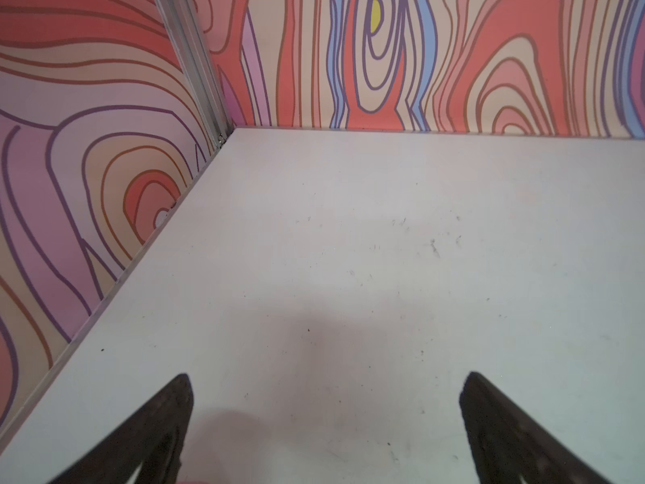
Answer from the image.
### Where along the depth axis is the spot at pixel (602, 352), counting from the camera (cm)?
20.1

### I'm trying to figure out if the spot at pixel (416, 23) or the spot at pixel (370, 245) is closer to the camera. Which?
spot at pixel (370, 245)

### How far off is the spot at pixel (596, 211) from whoever took this picture (cm)?
28.4

### What is the depth value of the spot at pixel (294, 183) (cm)?
35.4

### From where this photo was taken, how far away is the spot at pixel (129, 124) (cm)?
33.7

